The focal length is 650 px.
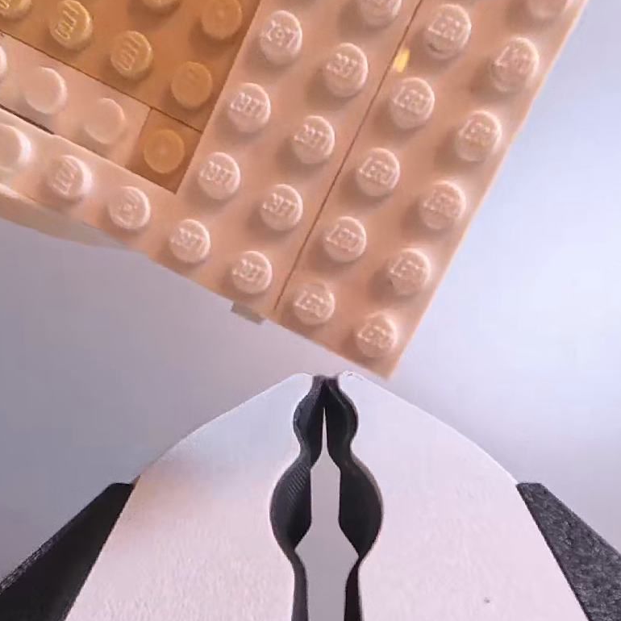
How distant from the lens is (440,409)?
21.5 centimetres

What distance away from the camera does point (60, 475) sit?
0.177 m

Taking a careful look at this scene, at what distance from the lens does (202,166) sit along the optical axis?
0.084 metres

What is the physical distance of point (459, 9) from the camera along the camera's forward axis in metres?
0.080

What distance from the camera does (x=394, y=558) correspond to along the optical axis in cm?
7.8

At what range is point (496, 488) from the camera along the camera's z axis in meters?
0.091

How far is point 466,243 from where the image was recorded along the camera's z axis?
9.69 inches

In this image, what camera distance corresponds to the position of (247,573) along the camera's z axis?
0.251 ft

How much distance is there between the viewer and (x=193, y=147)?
0.088m
